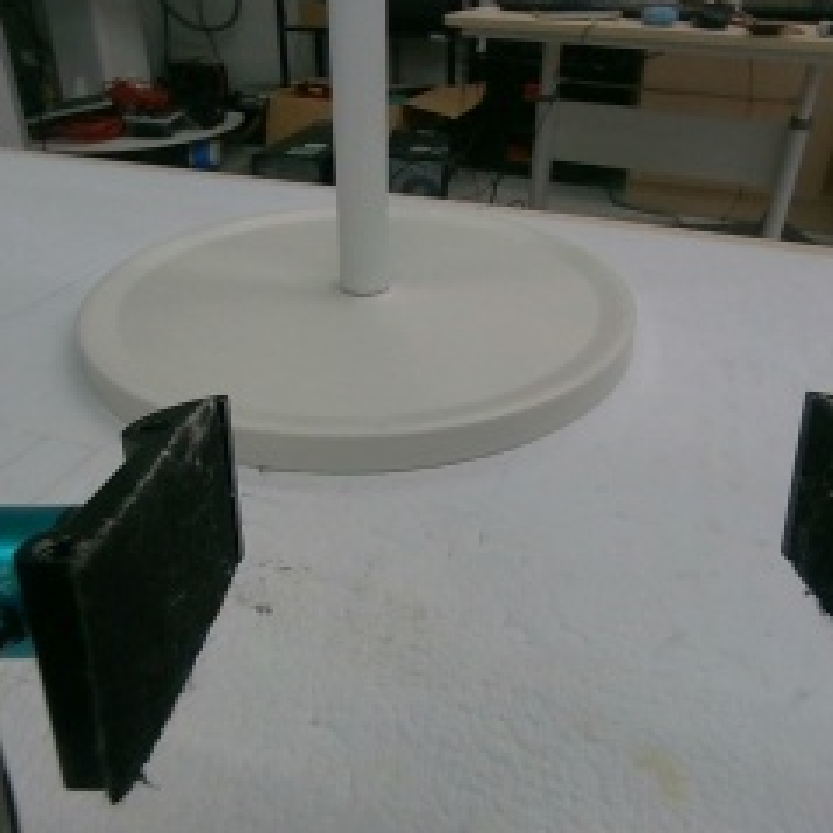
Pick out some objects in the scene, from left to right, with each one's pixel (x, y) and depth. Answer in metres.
- white desk: [61, 145], 2.550 m
- cardboard box: [299, 106], 2.438 m
- white round stand: [491, 334], 0.263 m

